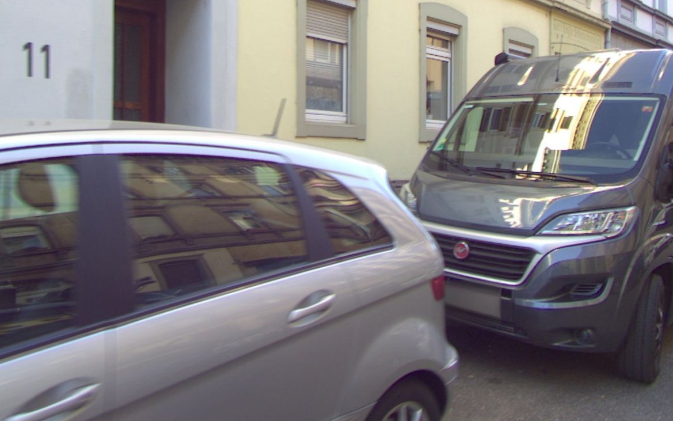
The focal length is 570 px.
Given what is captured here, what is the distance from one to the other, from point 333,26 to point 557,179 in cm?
432

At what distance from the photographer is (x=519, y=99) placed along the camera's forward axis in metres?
5.40

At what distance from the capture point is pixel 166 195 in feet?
10.1

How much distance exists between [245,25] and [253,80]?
628 millimetres

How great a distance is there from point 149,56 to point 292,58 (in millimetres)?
1805

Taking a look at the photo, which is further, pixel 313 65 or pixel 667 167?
pixel 313 65

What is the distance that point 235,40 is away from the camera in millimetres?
6390

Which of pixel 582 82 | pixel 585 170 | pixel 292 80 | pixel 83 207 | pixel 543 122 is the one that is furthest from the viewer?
pixel 292 80

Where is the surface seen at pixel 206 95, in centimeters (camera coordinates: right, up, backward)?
(-148, 126, -630)

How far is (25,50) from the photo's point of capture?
15.5 ft

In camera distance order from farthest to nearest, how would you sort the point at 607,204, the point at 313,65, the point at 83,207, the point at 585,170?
the point at 313,65
the point at 585,170
the point at 607,204
the point at 83,207

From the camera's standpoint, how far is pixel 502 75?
5.65 metres

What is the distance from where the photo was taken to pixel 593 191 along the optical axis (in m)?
4.14

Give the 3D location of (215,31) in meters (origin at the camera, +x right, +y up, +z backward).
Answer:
(-1.35, 1.92, -6.13)

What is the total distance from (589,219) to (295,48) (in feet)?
13.6

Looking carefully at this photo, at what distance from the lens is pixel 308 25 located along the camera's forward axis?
743 centimetres

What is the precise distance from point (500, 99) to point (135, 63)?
427 cm

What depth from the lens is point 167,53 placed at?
6807mm

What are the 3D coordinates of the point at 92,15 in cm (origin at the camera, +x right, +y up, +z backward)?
(-233, 179, -510)

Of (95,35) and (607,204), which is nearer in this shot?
(607,204)

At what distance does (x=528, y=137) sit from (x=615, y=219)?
2.22 metres

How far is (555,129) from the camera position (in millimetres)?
6040

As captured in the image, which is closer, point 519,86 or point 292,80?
point 519,86
